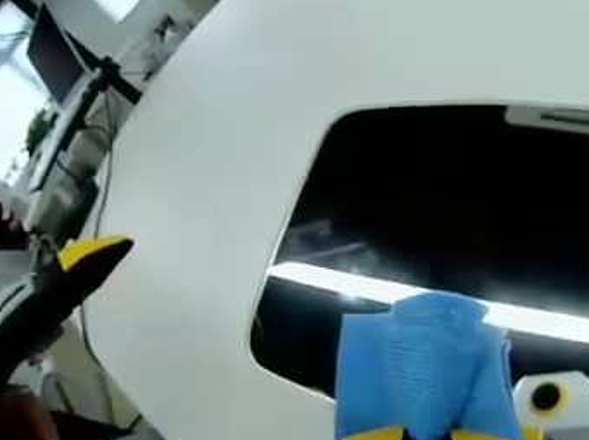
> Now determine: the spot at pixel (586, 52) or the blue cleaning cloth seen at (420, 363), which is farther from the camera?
The spot at pixel (586, 52).
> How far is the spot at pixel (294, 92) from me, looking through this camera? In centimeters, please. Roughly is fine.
About 29 centimeters.
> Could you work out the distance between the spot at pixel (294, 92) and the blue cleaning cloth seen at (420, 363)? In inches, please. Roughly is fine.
About 10 inches.
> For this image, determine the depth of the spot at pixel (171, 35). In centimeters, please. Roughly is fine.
About 419 centimeters.
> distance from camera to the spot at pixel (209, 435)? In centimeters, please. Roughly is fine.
About 19 centimeters.
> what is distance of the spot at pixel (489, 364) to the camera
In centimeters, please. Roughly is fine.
About 10 centimeters.
